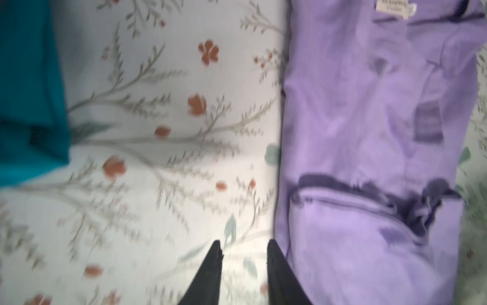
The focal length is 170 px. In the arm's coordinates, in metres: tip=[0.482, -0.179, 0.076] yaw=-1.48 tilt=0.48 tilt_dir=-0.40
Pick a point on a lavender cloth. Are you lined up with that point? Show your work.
Lavender cloth: pixel (381, 79)
Spot straight below the gripper: (226, 212)
Gap right in the picture ≈ 0.135 m
Gap up in the picture ≈ 0.107 m
Picture right, in the arm's axes = (cos(yaw), sin(yaw)) = (cos(-1.48), sin(-1.48)) = (0.091, -0.996)
Picture up, in the arm's axes = (-sin(yaw), cos(yaw)) = (0.996, 0.091)
Move = gap right * picture right + gap up * picture up = 0.135 * (0.091, -0.996) + 0.107 * (0.996, 0.091) = (0.119, -0.125) m
Target = tip + move = (0.482, -0.179) + (0.119, -0.125) = (0.601, -0.304) m
Distance to move = sqrt(0.119^2 + (-0.125)^2) = 0.173 m
Lined up (within 0.02 m)? 0.173 >= 0.02, so no
